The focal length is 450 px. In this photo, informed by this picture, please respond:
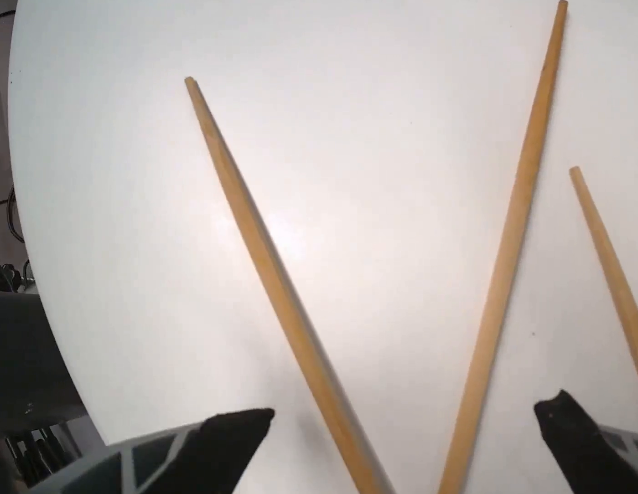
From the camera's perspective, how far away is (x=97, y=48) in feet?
0.574

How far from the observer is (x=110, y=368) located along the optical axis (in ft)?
0.499

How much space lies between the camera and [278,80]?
15.7 centimetres

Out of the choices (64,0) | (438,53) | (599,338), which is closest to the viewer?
(599,338)

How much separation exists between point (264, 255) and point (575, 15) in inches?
5.28

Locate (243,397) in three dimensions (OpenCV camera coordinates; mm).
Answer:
(-25, 47, 141)

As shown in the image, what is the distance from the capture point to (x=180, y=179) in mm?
158

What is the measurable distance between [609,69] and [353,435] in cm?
14.8

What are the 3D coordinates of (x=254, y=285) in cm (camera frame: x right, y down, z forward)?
(-2.1, 1.2, 14.6)

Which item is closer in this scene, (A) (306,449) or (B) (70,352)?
(A) (306,449)

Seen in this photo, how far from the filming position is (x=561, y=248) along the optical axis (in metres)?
0.128

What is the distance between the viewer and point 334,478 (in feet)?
0.430

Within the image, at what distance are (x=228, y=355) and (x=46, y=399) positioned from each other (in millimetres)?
265

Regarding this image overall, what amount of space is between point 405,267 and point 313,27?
8.9 cm

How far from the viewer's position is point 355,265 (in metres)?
0.141

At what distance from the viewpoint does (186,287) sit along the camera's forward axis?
0.495 ft

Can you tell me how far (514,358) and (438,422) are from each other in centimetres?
3.1

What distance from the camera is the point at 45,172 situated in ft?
0.559

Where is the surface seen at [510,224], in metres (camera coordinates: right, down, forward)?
(0.059, -0.008, 0.132)

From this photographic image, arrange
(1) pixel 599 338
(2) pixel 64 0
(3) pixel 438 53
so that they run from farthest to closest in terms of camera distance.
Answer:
(2) pixel 64 0
(3) pixel 438 53
(1) pixel 599 338

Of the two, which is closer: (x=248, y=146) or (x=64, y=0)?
(x=248, y=146)

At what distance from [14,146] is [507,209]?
0.185 meters

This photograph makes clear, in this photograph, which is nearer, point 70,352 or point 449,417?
point 449,417
